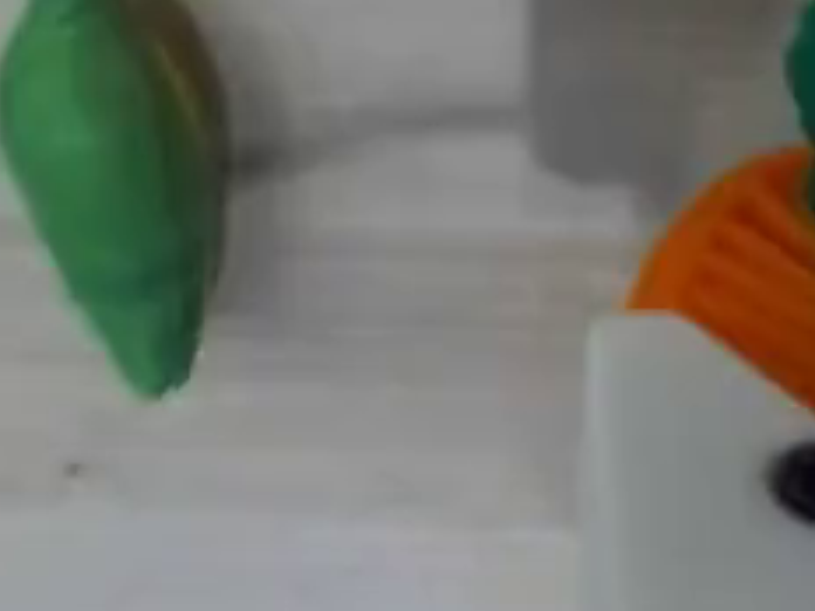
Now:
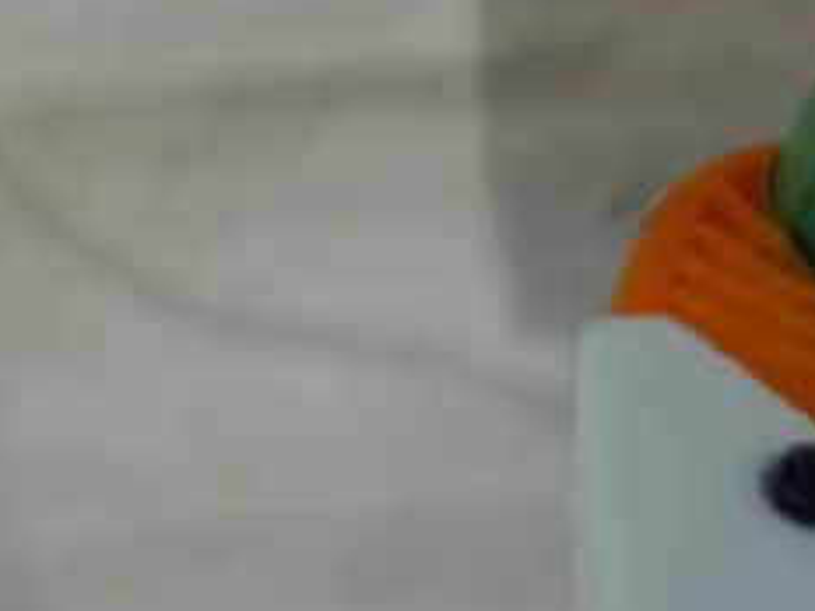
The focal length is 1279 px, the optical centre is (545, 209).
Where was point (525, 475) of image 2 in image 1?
[400, 181]
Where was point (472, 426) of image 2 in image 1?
[321, 95]
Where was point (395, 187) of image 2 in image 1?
out of view
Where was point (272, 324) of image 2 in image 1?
out of view
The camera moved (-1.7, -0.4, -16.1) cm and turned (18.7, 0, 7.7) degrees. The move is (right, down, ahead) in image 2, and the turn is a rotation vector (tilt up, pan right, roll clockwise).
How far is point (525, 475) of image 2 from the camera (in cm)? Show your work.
In image 1: (400, 181)
Lens distortion: small
Corrected for the turn = (400, 181) rotated by (-18.7, 0, -7.7) degrees = (419, 631)
Shift in y = 631 - 475 = 156 px
Pixels from centre = 631 - 209 = 422 px
Depth = (focal length · move down - pixels from centre · move ahead) / shift = (1279 · (-0.4) - 422 · (-16.1)) / 156 = (-511.6 - (-6794.2)) / 156 = 6282.6 / 156 = 40.3 cm
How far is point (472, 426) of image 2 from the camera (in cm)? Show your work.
In image 1: (321, 95)
Lens distortion: small
Corrected for the turn = (321, 95) rotated by (-18.7, 0, -7.7) degrees = (330, 550)
Shift in x = 330 - 472 = -142 px
Pixels from centre = 330 - 545 = -215 px
Depth = (focal length · move right - pixels from centre · move ahead) / shift = (1279 · (-1.7) - (-215) · (-16.1)) / (-142) = (-2174.3 - 3461.5) / (-142) = -5635.8 / (-142) = 39.7 cm
